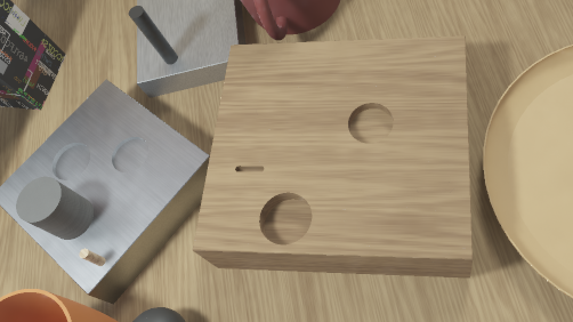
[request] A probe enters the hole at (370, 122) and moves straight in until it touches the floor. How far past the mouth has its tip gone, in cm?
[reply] 0.9 cm
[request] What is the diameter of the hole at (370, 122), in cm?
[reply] 3.1 cm
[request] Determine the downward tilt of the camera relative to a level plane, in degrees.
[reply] 62 deg
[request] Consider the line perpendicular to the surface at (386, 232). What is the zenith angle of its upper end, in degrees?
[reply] 0 deg
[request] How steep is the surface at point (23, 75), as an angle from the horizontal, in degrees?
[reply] 90 deg
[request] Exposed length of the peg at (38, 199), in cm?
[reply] 4.0 cm
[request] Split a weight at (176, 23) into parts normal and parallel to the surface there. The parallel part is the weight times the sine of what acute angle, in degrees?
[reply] 0 deg
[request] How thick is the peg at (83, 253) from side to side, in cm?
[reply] 0.6 cm
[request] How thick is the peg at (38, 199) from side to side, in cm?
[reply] 3.1 cm
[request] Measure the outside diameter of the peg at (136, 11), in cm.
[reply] 1.2 cm
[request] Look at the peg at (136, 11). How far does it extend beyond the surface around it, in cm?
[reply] 6.2 cm
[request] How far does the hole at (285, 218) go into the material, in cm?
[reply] 1.3 cm
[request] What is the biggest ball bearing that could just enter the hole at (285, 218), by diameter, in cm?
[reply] 3.4 cm
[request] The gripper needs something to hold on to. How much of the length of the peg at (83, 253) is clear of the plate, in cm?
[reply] 2.2 cm
